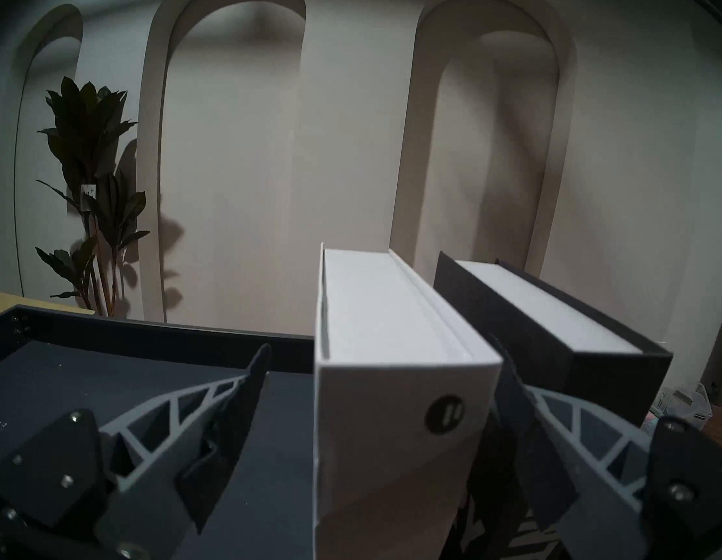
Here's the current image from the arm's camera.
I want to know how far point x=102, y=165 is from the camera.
Point x=102, y=165 sits about 1410 mm away.
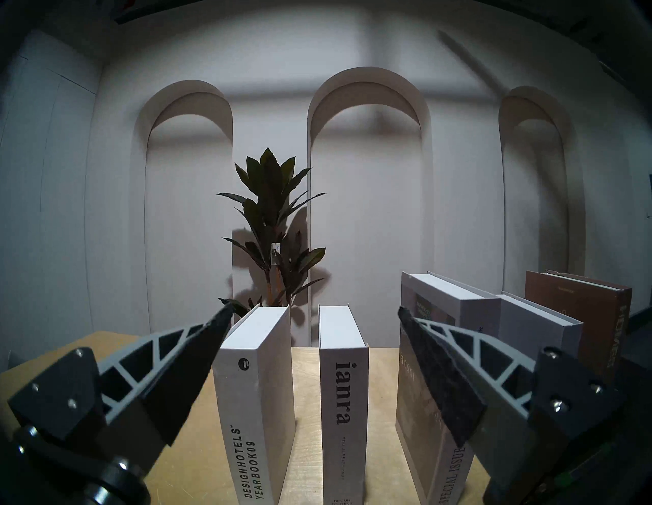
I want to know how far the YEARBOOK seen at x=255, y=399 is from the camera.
The YEARBOOK seen at x=255, y=399 sits about 224 mm away.
